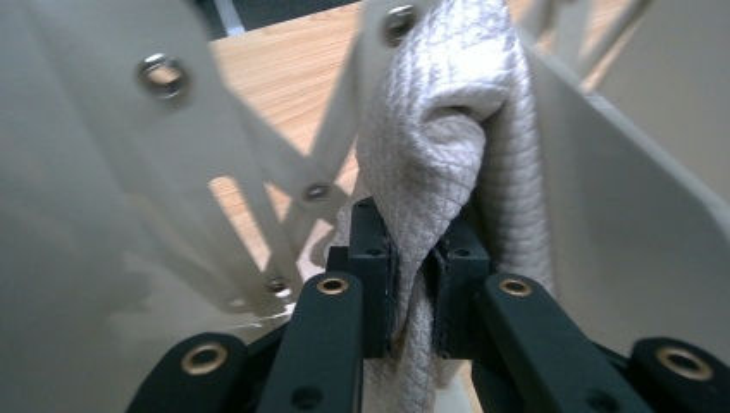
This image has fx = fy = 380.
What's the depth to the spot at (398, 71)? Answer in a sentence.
In camera coordinates, the spot at (398, 71) has a depth of 3.1 inches.

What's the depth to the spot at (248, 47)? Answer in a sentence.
In camera coordinates, the spot at (248, 47) has a depth of 12.7 inches.

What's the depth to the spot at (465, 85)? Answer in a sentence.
In camera coordinates, the spot at (465, 85) has a depth of 3.0 inches.

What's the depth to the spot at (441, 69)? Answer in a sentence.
In camera coordinates, the spot at (441, 69) has a depth of 3.0 inches.

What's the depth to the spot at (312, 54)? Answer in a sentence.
In camera coordinates, the spot at (312, 54) has a depth of 12.5 inches.

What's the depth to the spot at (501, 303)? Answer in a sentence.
In camera coordinates, the spot at (501, 303) has a depth of 2.6 inches.

